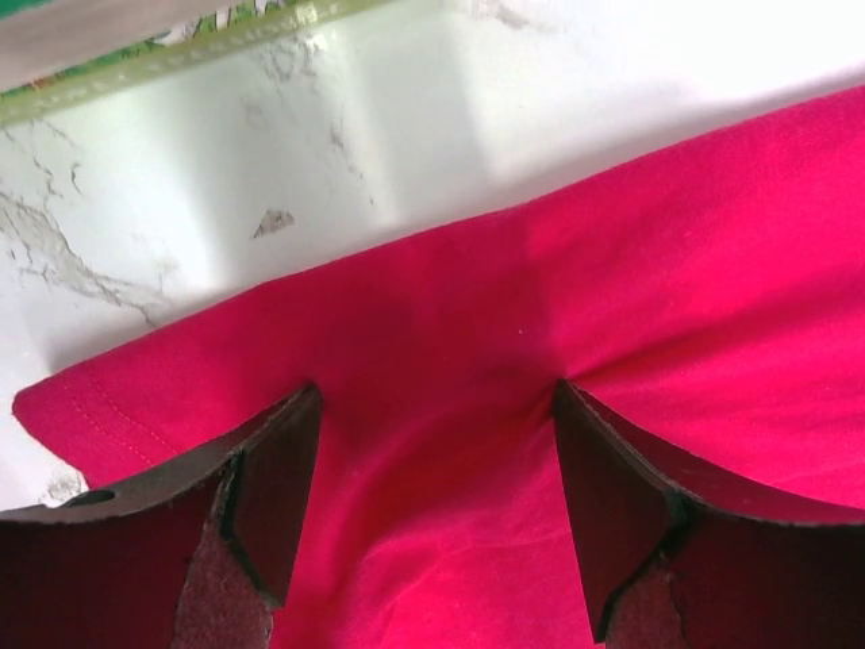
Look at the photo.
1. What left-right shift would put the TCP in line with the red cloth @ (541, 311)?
2.8 cm right
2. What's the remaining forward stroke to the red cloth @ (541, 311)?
approx. 0.9 cm
